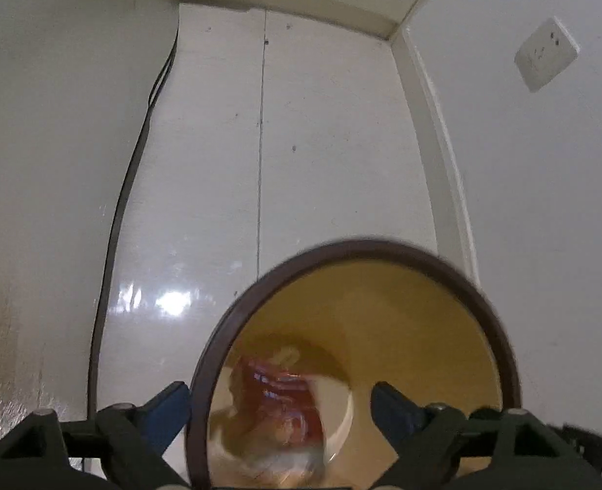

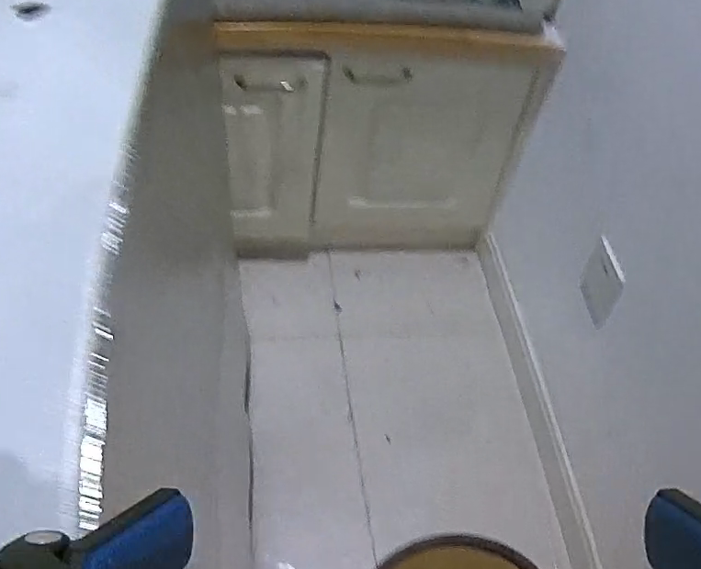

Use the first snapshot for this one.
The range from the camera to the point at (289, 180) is 55.8 centimetres.
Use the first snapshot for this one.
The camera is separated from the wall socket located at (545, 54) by 38.8 centimetres.
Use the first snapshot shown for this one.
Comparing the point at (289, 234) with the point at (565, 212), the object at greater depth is the point at (289, 234).
